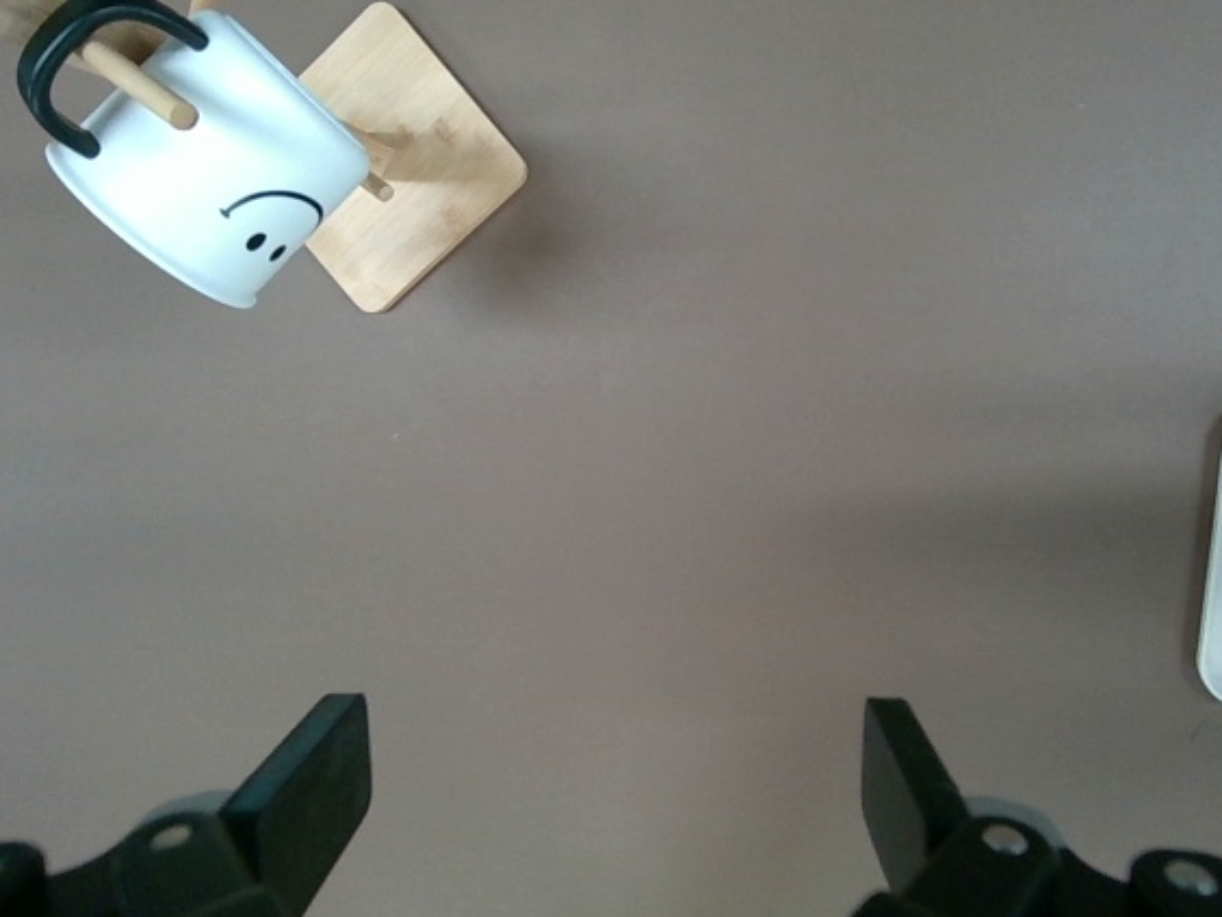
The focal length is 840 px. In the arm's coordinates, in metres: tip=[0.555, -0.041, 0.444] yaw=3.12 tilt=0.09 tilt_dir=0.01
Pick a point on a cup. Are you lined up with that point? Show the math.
Cup: at (217, 200)
Where the gripper would land: (712, 454)
Offset right in the image ≈ -0.177 m
Offset up in the image ≈ 0.136 m
Image right, in the arm's axes = (cos(yaw), sin(yaw)) = (cos(3.12), sin(3.12)) = (-1.000, 0.022)
Image up, in the arm's axes = (-sin(yaw), cos(yaw)) = (-0.022, -1.000)
Move = offset right · image right + offset up · image up = -0.177 · (-1.000, 0.022) + 0.136 · (-0.022, -1.000) = (0.174, -0.140) m
New position = tip + move = (0.555, -0.041) + (0.174, -0.140) = (0.729, -0.181) m
Length of the move = √(0.174² + (-0.140)²) = 0.223 m
Lined up (within 0.02 m)? 0.223 ≥ 0.02, so no
